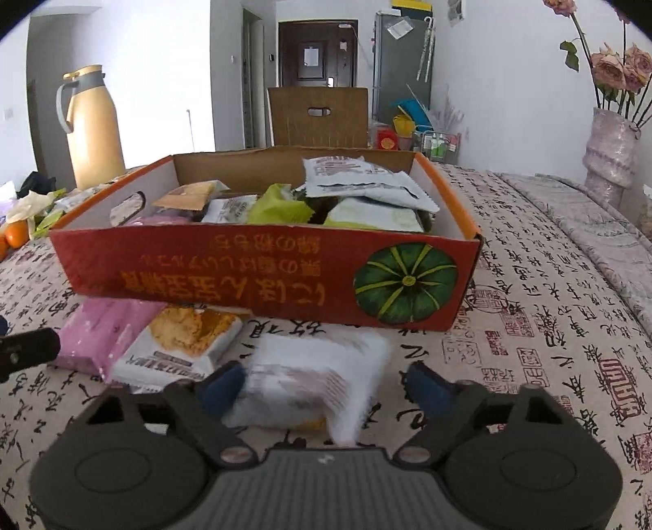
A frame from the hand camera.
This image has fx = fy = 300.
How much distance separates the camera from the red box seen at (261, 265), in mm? 169 mm.
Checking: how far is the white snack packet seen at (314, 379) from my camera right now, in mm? 116 mm.
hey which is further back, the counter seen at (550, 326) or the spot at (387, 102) The spot at (387, 102).
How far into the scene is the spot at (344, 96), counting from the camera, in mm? 1010 mm.
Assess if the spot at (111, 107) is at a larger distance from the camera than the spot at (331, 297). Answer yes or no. Yes.
